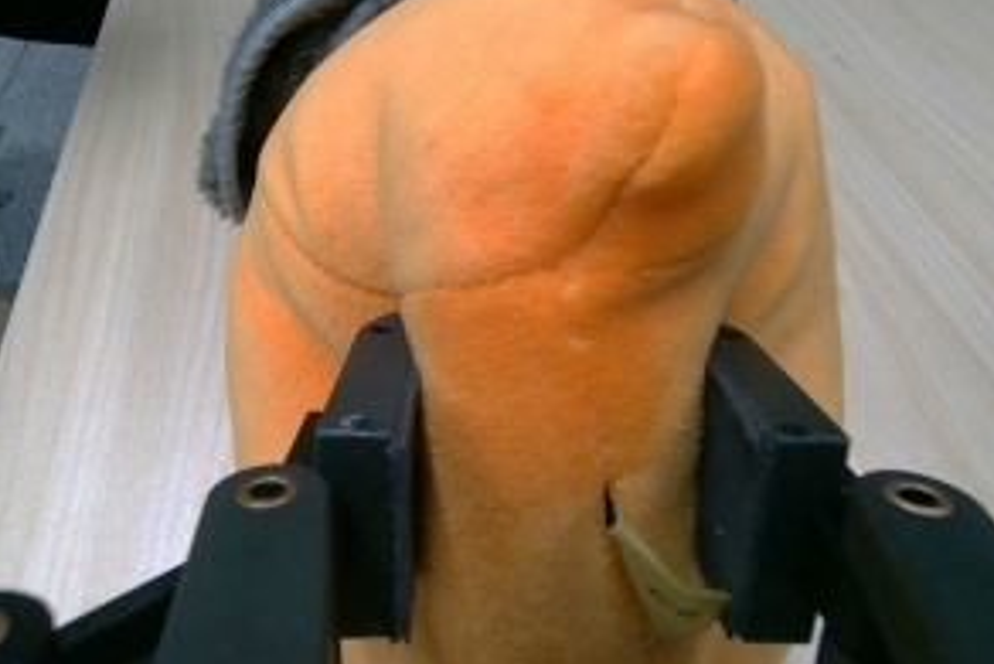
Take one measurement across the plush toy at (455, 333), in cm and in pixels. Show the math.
Actual size: about 9.8 cm
Endpoints: (229, 333), (839, 333)
Size in the image = 839 - 229 = 610 px
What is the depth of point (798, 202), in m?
0.106
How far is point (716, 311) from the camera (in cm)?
8.9
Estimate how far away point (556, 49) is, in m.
0.082
